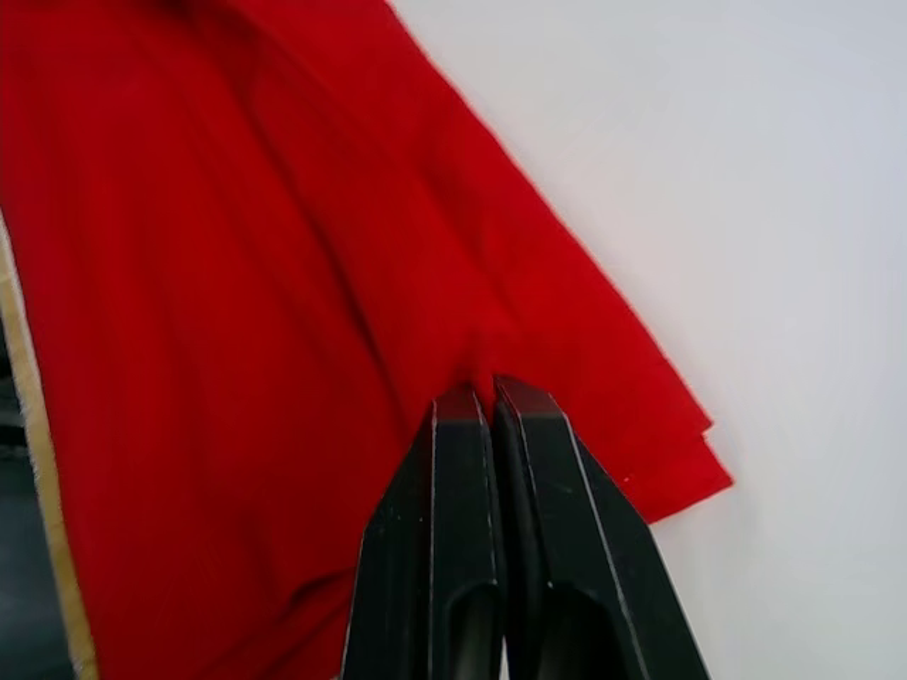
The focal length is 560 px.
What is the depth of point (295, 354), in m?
0.136
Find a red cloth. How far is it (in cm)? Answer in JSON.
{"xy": [275, 237], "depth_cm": 15.6}
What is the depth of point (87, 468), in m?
0.128
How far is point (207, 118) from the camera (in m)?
0.182
